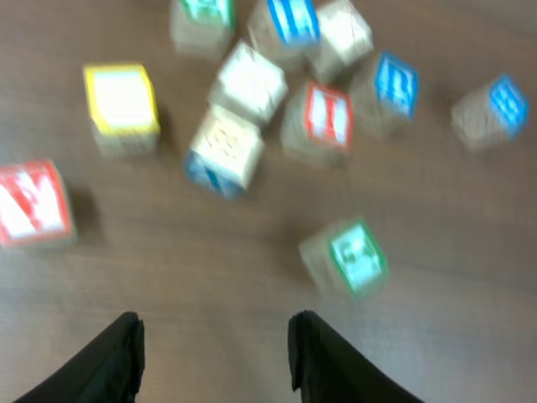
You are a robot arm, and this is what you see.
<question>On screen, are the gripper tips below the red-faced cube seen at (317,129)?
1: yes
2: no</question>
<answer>1</answer>
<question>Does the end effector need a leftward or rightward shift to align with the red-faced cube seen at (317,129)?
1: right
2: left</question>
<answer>1</answer>
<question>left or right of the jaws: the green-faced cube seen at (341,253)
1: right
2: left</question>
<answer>1</answer>
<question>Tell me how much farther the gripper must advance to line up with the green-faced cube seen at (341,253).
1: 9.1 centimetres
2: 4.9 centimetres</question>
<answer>1</answer>
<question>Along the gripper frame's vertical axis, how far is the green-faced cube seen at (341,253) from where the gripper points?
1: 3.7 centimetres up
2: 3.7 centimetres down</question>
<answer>2</answer>
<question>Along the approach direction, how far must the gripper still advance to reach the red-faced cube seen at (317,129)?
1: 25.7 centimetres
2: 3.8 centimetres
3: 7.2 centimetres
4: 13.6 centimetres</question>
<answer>4</answer>
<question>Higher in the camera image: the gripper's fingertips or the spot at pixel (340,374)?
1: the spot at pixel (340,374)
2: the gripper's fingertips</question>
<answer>2</answer>
